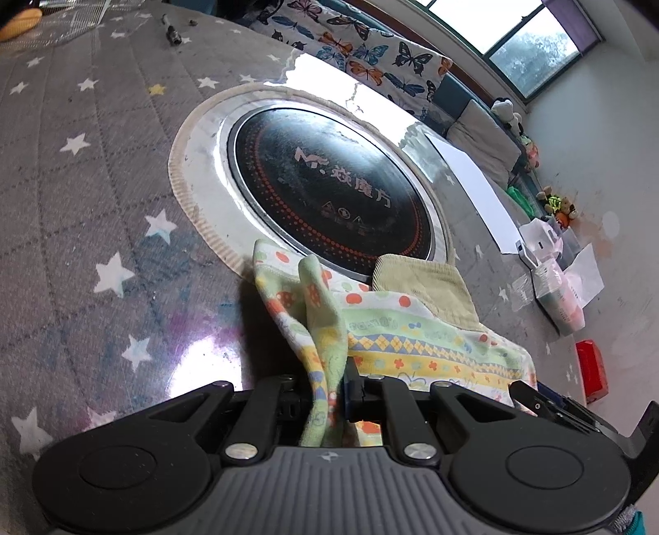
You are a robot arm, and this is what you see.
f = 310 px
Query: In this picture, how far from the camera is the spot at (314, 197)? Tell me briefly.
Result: From the viewpoint of this photo, the spot at (314, 197) is 0.250 m away.
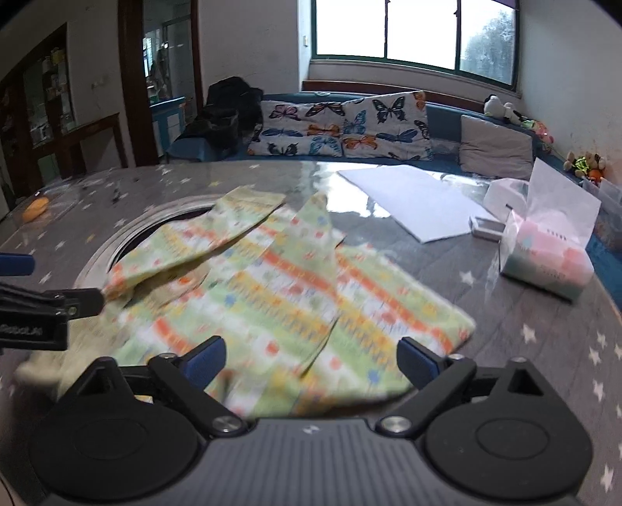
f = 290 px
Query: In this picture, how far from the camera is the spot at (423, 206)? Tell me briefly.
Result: From the viewpoint of this photo, the spot at (423, 206) is 0.456 m away.
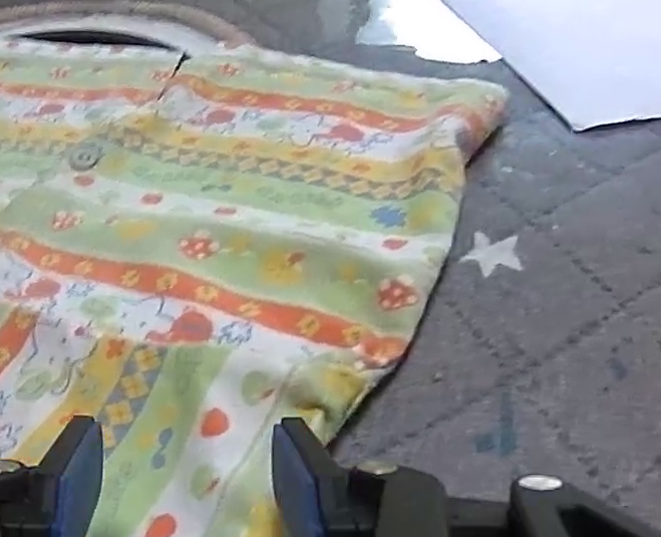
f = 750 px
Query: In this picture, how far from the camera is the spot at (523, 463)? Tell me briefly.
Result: From the viewpoint of this photo, the spot at (523, 463) is 0.211 m away.
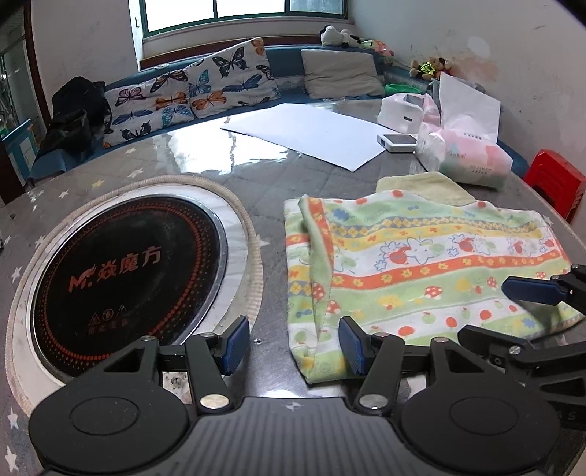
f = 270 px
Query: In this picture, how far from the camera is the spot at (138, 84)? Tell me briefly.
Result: From the viewpoint of this photo, the spot at (138, 84) is 1.285 m away.
